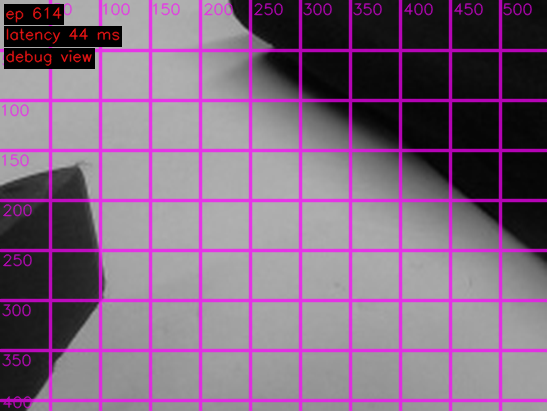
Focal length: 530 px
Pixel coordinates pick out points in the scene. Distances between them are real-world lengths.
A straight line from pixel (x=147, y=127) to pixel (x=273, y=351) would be 0.11 metres long.
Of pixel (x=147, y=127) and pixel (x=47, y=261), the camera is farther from pixel (x=147, y=127).
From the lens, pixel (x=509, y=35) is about 0.24 metres away.
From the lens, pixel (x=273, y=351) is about 0.14 metres away.
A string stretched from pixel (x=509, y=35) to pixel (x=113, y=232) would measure 0.20 metres.
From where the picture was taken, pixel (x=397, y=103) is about 0.20 metres away.
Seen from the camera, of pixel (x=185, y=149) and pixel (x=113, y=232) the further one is pixel (x=185, y=149).
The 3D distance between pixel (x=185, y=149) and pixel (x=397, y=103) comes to 0.08 metres.
